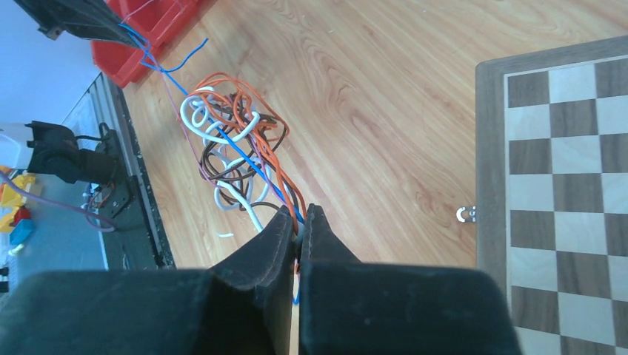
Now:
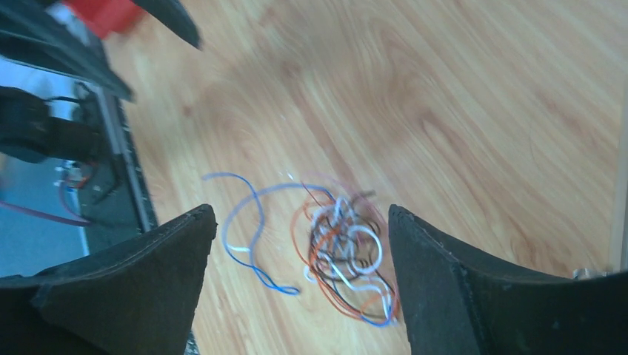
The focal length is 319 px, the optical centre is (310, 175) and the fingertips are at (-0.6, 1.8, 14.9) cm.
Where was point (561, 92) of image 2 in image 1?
[440, 85]
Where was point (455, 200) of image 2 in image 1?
[377, 170]
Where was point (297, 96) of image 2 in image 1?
[265, 112]
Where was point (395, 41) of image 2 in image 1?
[332, 64]
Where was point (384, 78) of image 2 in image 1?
[325, 91]
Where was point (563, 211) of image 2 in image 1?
[447, 167]
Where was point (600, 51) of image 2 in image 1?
[460, 55]
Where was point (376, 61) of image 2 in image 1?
[319, 79]
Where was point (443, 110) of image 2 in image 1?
[365, 108]
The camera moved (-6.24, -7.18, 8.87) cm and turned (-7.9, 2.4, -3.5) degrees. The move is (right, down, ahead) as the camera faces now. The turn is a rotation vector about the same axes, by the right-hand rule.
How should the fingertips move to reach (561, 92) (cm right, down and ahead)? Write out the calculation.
Match in image 1: (440, 85)
Lens distortion: small
With the camera's turn undone = (440, 85) rotated by (7.9, -2.4, 3.5) degrees = (437, 45)
Disparity in x = 437 - 561 = -124 px
Pixels from centre = 437 - 310 = 127 px
Depth = (focal length * move right - pixels from centre * move ahead) / disparity = (319 * (-6.24) - 127 * 8.87) / (-124) = (-1990.56 - 1126.49) / (-124) = -3117.05 / (-124) = 25.1 cm
Right of the camera ≈ 20.0 cm
Down from the camera ≈ -6.7 cm
From the fingertips = (right, down, depth) - fingertips = (20.0, -6.7, 25.1) - (-0.6, 1.8, 14.9) = (20.6, -8.5, 10.2) cm
Is that point where the fingertips would close? no
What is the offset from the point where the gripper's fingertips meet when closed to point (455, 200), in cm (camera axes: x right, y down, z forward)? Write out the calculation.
Match in image 1: (377, 170)
Lens distortion: small
With the camera's turn undone = (377, 170) rotated by (7.9, -2.4, 3.5) degrees = (365, 130)
Disparity in x = 365 - 455 = -90 px
Pixels from centre = 365 - 310 = 55 px
Depth = (focal length * move right - pixels from centre * move ahead) / disparity = (319 * (-6.24) - 55 * 8.87) / (-90) = (-1990.56 - 487.85) / (-90) = -2478.41 / (-90) = 27.5 cm
Right of the camera = (x - centre x) * depth / focal length = (455 - 310) * 27.5 / 319 = 12.5 cm
Down from the camera = (y - centre y) * depth / focal length = (200 - 175) * 27.5 / 319 = 2.2 cm
From the fingertips = (right, down, depth) - fingertips = (12.5, 2.2, 27.5) - (-0.6, 1.8, 14.9) = (13.1, 0.4, 12.6) cm
Is that point where the fingertips would close? no
